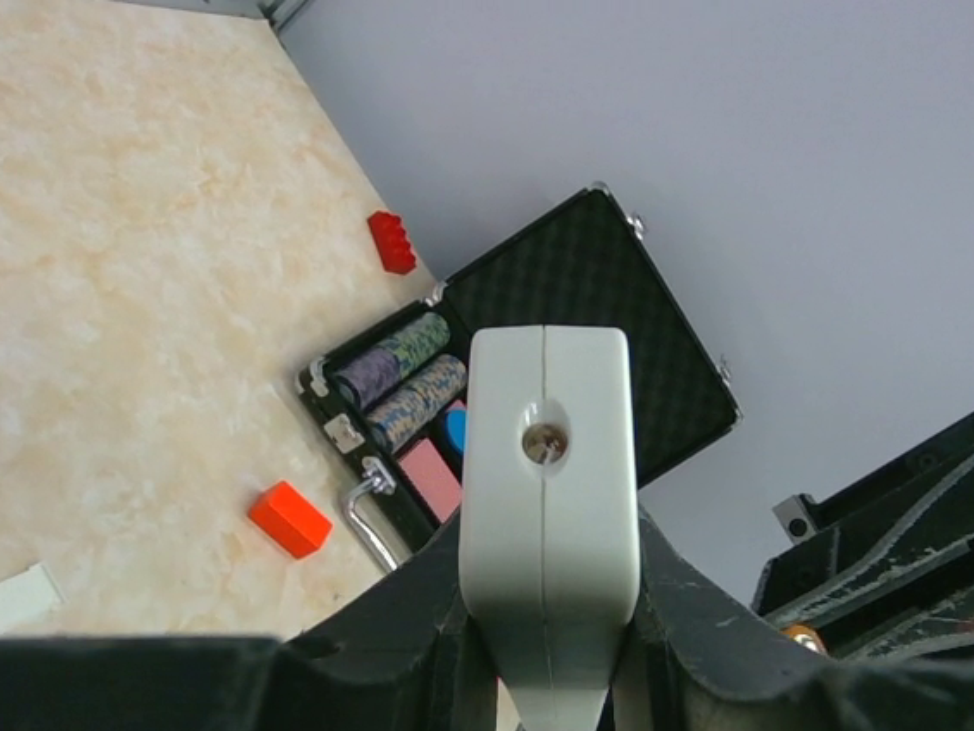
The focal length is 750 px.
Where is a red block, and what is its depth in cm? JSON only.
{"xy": [387, 224], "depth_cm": 78.9}
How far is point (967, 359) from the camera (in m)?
0.786
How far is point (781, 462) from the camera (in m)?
0.893
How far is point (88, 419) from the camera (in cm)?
45.5
